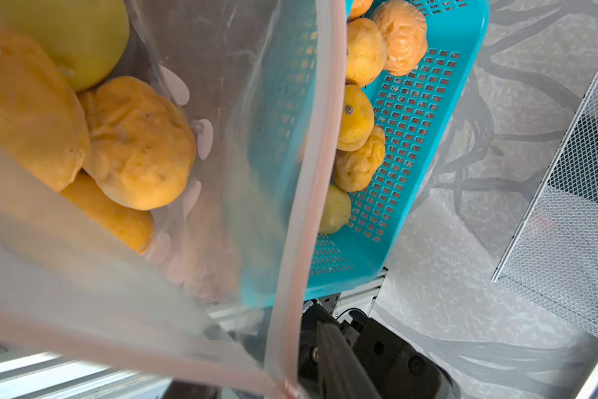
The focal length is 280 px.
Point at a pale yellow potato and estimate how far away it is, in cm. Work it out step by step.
Pixel: (139, 161)
Opposite edges: (135, 78), (143, 209)
Apparent size = sqrt((143 - 135)**2 + (209 - 78)**2) = 131 px
Real size ~ 7.2 cm
Depth = focal length * real size / apparent size = 280 * 7.2 / 131 = 15.4 cm
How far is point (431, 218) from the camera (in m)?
0.662
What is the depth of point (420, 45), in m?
0.342
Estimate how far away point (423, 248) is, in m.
0.668
